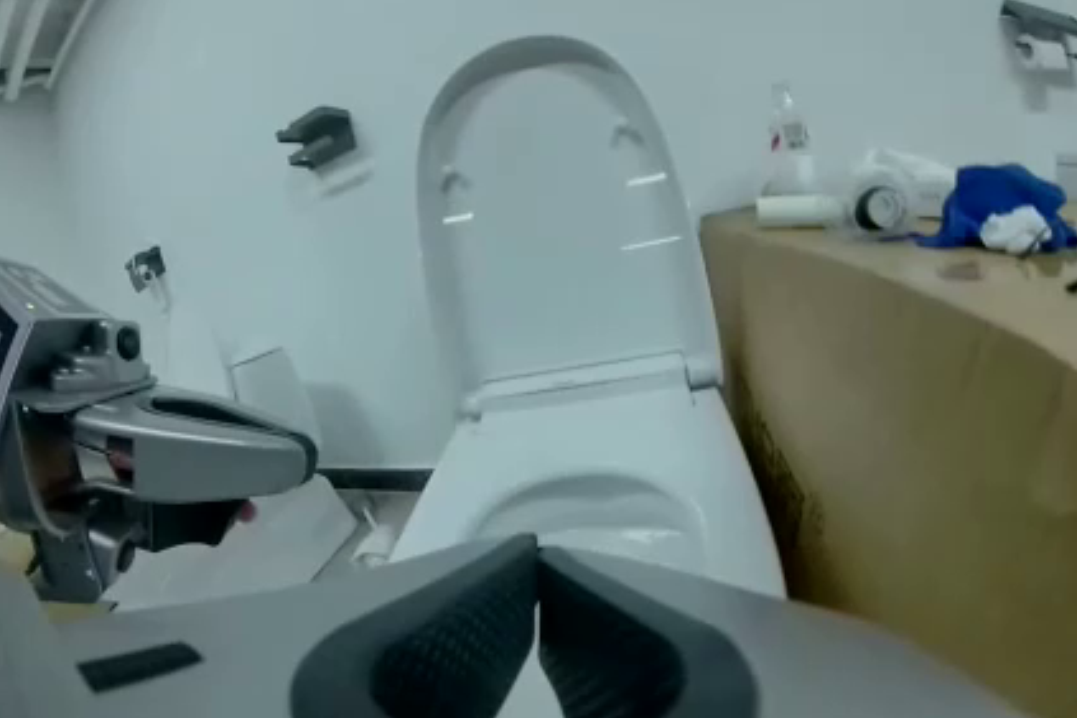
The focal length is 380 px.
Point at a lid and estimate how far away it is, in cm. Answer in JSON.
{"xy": [556, 230], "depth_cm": 52.8}
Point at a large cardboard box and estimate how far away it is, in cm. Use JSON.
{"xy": [879, 401], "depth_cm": 16.6}
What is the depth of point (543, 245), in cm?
53.6
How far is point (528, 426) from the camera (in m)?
0.515
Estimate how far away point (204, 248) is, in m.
1.054
